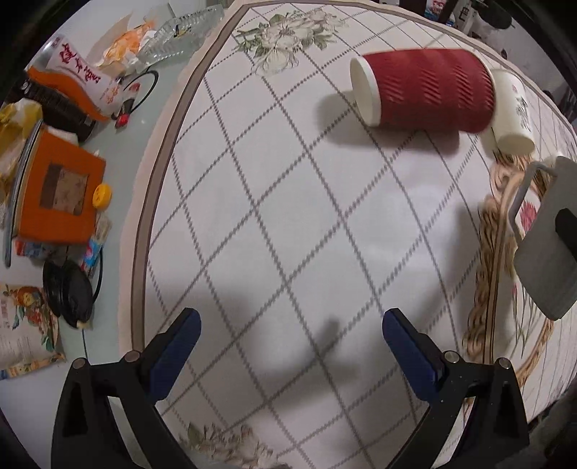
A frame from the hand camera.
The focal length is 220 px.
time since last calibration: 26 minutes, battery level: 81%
[request] Which is nearer in depth, the spot at pixel <413, 75> or the spot at pixel <410, 291>? Answer in a sentence.
[reply] Of the spot at pixel <413, 75> and the spot at pixel <410, 291>, the camera is closer to the spot at pixel <413, 75>.
[request] Tell me how far into the scene the spot at pixel <250, 108> sits, measured from the camera. Answer in a sentence.
[reply] Looking through the camera, the spot at pixel <250, 108> is about 17.8 cm away.
[request] How far into the scene is the spot at pixel <133, 371>, counting from the camera? Answer in a sentence.
[reply] From the lens, the spot at pixel <133, 371> is about 5.4 cm away.
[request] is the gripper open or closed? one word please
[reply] open
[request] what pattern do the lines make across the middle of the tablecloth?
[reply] a diamond lattice
[request] Which is nearer to us in this shot, the red ribbed paper cup at <426, 92> or the spot at pixel <305, 143>? Answer in a sentence.
[reply] Of the red ribbed paper cup at <426, 92> and the spot at pixel <305, 143>, the one in front from the camera's view is the red ribbed paper cup at <426, 92>.
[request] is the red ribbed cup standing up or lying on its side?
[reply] lying on its side
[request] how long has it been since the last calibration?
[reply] it's been 26 minutes since the last calibration.
